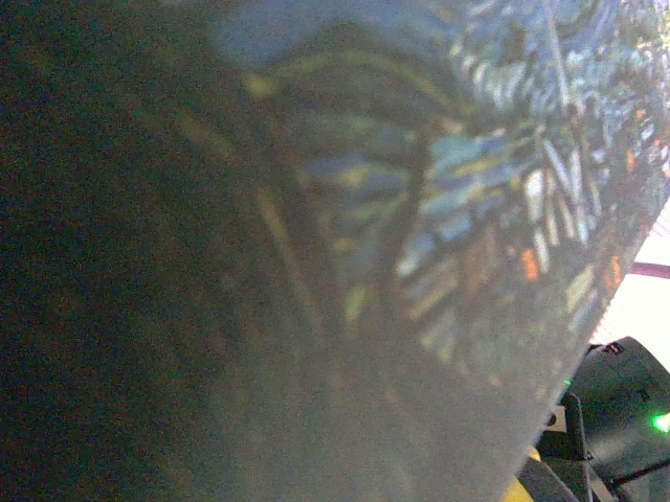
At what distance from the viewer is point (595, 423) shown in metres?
0.20

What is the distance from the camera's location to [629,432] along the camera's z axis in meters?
0.20

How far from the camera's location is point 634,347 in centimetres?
20.8

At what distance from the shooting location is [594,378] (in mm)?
212

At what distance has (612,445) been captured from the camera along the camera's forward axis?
200 mm

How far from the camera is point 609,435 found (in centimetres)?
20.1
